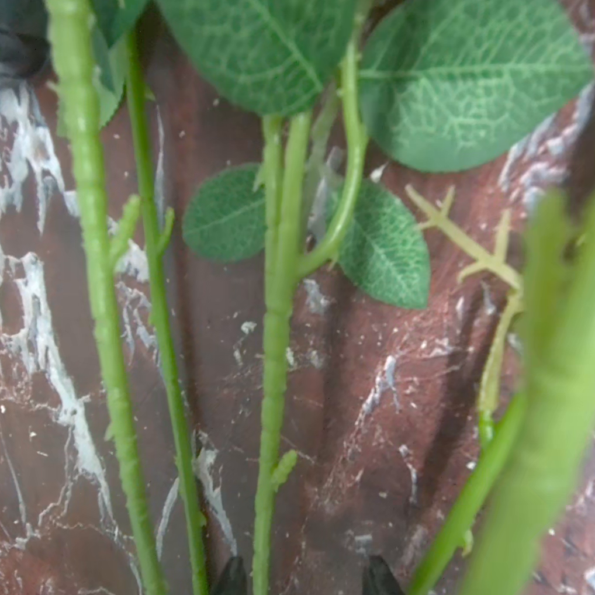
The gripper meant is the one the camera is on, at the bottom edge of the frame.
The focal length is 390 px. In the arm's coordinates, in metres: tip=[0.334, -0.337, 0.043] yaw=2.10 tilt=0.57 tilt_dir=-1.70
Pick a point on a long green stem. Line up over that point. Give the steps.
Long green stem: pixel (64, 25)
Going straight down, the gripper lands at: (344, 515)
Error right in the picture: about -0.036 m
Error up in the picture: about 0.109 m
Picture right, in the arm's axes = (cos(yaw), sin(yaw)) = (cos(2.10), sin(2.10)) = (-0.505, 0.863)
Picture up, in the arm's axes = (-sin(yaw), cos(yaw)) = (-0.863, -0.505)
Move = error right * picture right + error up * picture up = -0.036 * (-0.505, 0.863) + 0.109 * (-0.863, -0.505) = (-0.076, -0.086) m
New position = tip + move = (0.334, -0.337) + (-0.076, -0.086) = (0.258, -0.423) m
Distance to move = sqrt((-0.076)^2 + (-0.086)^2) = 0.115 m
Lined up before moving (within 0.02 m)? 0.115 >= 0.02, so no
